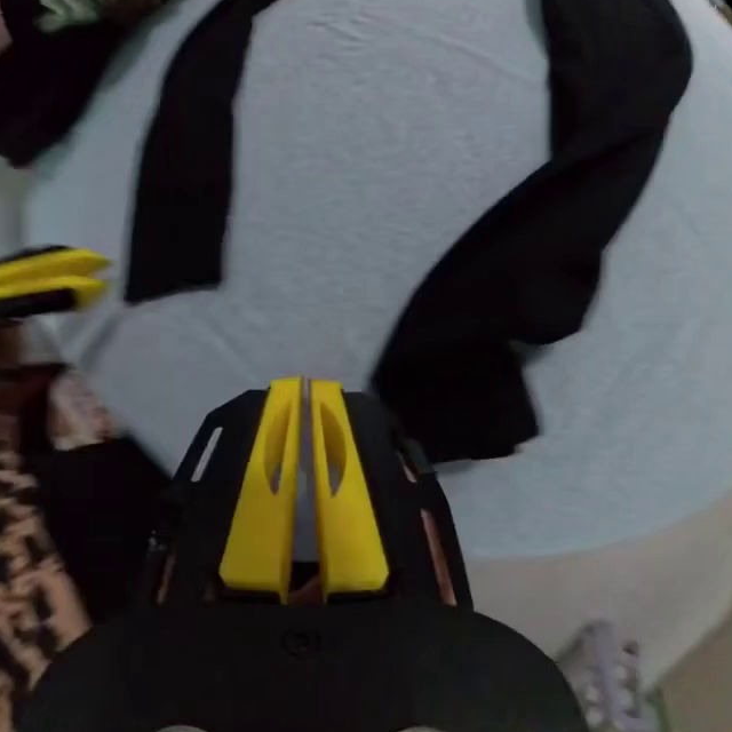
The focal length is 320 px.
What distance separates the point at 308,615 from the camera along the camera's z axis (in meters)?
0.045

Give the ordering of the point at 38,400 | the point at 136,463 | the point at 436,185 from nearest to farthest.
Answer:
the point at 436,185, the point at 136,463, the point at 38,400

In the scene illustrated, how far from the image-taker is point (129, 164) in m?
0.339

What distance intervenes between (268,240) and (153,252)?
0.168 meters

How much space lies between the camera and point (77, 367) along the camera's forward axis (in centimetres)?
39.4

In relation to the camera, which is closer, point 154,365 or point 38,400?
point 154,365

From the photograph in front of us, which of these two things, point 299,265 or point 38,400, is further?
point 38,400

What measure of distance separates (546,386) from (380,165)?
8.98 inches

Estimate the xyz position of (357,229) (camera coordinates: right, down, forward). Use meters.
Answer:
(-0.004, -0.118, 0.268)

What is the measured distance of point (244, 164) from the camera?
0.950 ft

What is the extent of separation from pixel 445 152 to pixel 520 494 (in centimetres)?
29.2

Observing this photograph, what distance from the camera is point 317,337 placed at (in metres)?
0.282

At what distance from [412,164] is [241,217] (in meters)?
0.171

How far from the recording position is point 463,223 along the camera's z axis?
247mm

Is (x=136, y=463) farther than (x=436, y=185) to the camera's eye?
Yes

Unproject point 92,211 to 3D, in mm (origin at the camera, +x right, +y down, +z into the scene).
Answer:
(-429, -273, 370)

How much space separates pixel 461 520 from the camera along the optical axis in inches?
10.21

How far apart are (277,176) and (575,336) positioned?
0.300m

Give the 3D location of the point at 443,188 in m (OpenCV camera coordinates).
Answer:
(0.068, -0.148, 0.249)

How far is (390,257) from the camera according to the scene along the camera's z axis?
0.263 meters

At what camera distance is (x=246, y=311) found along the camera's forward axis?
0.298m

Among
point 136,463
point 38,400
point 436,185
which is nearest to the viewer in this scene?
point 436,185

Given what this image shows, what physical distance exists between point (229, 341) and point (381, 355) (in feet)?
0.512
